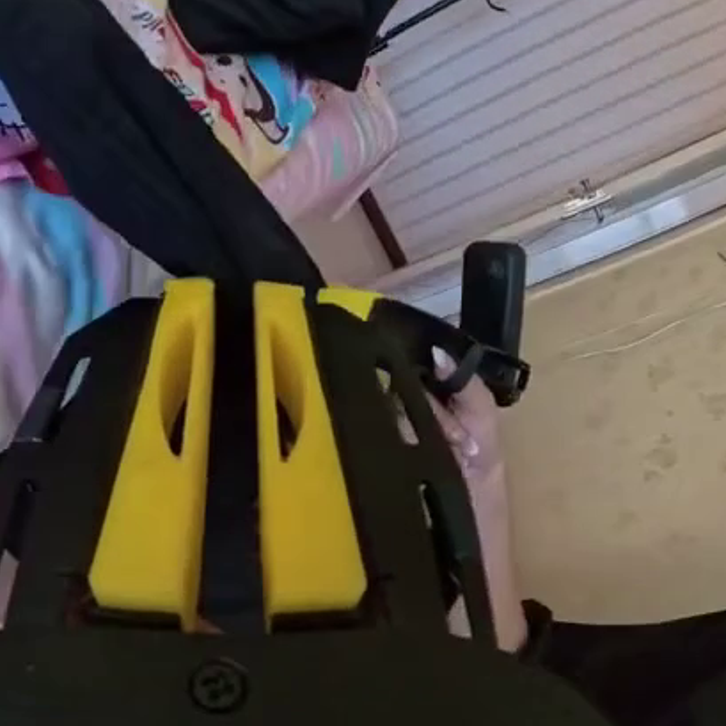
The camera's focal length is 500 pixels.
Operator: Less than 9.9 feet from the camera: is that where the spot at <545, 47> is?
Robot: Yes
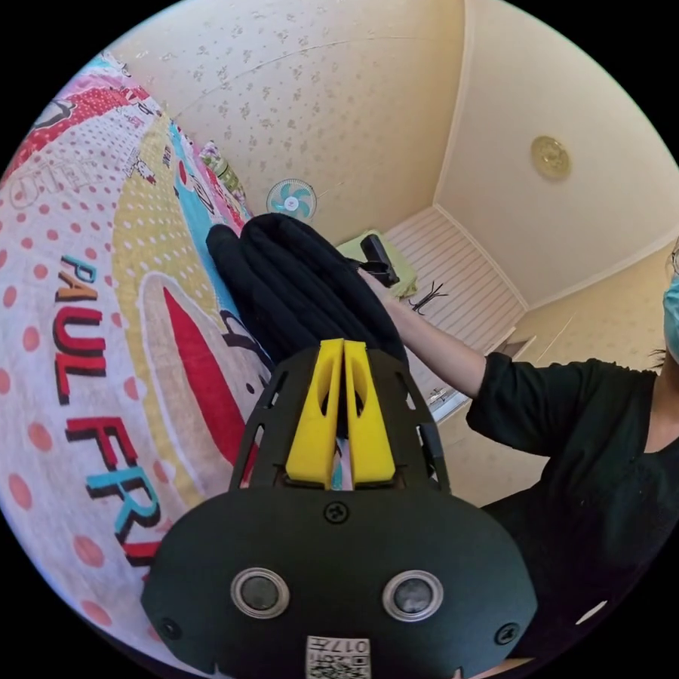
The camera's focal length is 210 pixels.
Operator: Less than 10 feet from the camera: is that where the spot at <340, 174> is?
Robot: Yes
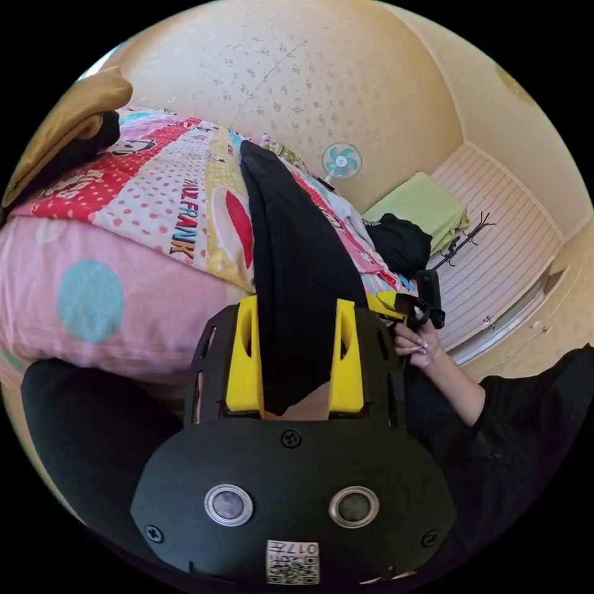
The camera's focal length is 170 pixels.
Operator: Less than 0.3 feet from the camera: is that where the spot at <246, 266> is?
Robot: No
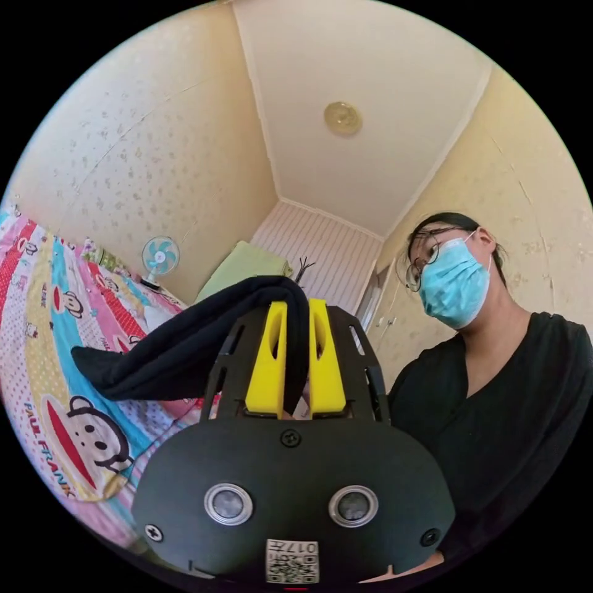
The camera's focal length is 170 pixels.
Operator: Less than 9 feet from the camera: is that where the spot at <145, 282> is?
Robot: Yes
